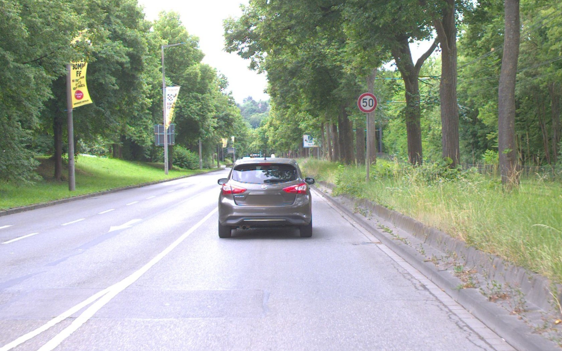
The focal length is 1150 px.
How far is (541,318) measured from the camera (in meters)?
9.67

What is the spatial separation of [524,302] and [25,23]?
107 feet

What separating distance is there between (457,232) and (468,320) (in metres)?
4.30

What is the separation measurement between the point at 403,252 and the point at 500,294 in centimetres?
731

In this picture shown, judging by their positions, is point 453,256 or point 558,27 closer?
point 453,256

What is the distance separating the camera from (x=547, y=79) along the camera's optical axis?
7222cm

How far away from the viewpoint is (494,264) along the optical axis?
12.5 meters

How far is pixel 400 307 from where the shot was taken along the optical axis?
1172cm

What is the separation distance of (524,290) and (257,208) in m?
10.5

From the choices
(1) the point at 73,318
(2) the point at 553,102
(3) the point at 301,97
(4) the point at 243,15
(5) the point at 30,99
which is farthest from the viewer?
(2) the point at 553,102

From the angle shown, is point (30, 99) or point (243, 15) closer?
point (243, 15)

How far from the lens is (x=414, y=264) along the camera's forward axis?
16.3 m

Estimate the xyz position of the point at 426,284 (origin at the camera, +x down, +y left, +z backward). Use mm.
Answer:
(1304, -1764, -13834)

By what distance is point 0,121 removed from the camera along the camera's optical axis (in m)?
47.0

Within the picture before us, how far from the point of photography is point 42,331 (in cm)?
1017

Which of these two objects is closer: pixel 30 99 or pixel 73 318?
pixel 73 318

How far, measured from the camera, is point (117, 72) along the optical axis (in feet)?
191

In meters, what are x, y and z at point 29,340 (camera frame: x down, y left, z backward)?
(1.36, 2.10, -9.58)

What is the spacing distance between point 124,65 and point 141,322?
50.1 metres

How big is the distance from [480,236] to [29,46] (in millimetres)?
31399

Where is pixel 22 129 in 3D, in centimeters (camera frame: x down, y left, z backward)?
(-190, 1064, -4735)

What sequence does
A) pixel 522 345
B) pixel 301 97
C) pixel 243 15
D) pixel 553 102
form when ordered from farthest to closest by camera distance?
pixel 553 102, pixel 301 97, pixel 243 15, pixel 522 345

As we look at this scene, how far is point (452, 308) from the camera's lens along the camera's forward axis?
38.1 ft
